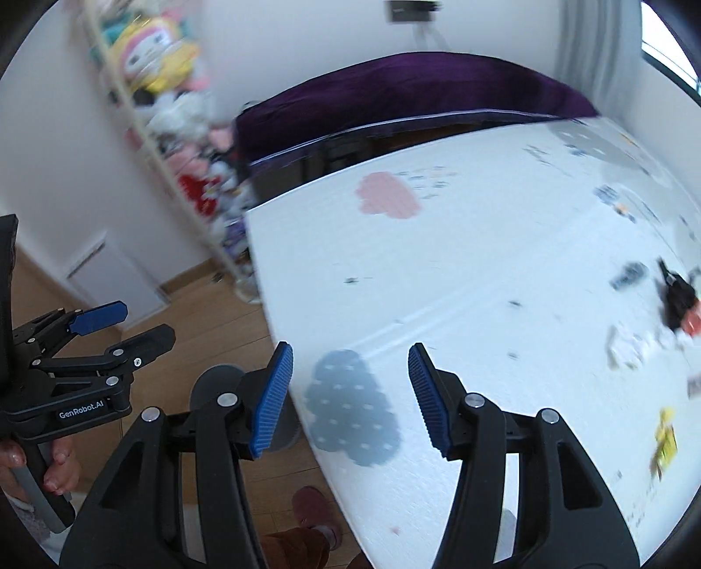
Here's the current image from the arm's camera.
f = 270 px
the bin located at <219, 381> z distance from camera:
64.8 centimetres
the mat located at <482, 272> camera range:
37.5 centimetres
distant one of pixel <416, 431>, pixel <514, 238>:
Pixel <514, 238>
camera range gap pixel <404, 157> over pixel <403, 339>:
21.9 centimetres
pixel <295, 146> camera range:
57.7 centimetres
